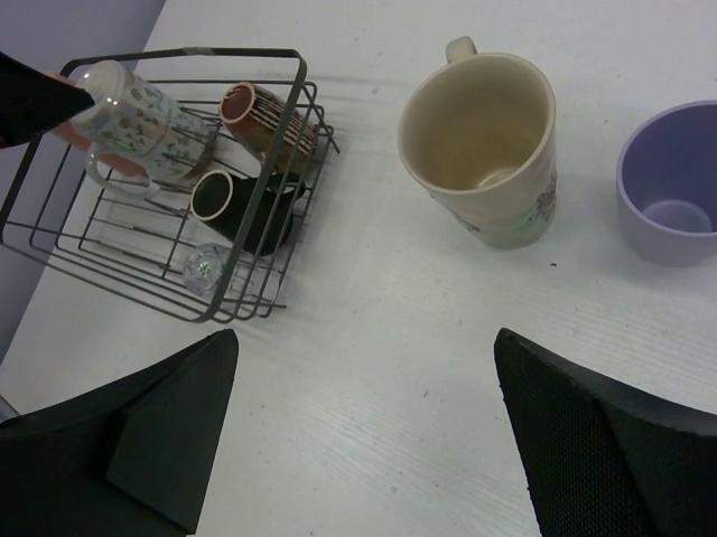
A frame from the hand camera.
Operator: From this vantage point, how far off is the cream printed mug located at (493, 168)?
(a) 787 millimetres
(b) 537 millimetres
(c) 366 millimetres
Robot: c
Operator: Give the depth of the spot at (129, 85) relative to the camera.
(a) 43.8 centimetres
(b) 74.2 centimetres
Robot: a
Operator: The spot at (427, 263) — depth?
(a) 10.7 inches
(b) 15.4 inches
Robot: b
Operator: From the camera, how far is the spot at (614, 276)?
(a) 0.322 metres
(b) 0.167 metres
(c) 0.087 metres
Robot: a
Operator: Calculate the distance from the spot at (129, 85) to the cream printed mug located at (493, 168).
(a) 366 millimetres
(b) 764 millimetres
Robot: a
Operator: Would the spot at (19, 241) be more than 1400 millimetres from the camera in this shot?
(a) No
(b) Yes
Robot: a
